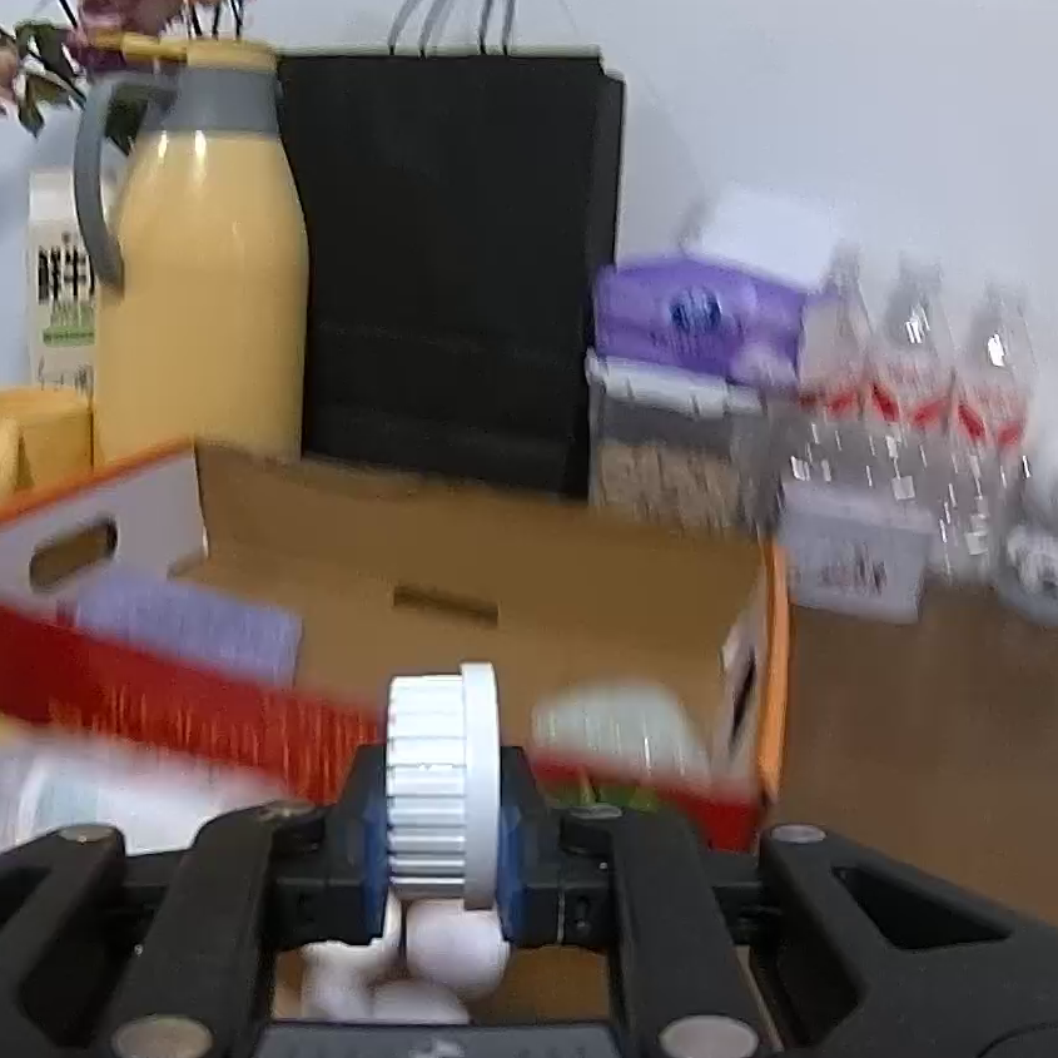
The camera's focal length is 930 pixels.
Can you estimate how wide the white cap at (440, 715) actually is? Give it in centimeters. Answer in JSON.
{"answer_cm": 1.4}
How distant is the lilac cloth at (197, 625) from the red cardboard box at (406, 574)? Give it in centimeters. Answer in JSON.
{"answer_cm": 12.8}
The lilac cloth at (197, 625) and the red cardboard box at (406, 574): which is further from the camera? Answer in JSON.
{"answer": "red cardboard box"}
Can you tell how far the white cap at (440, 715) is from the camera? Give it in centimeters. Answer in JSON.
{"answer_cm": 12.1}
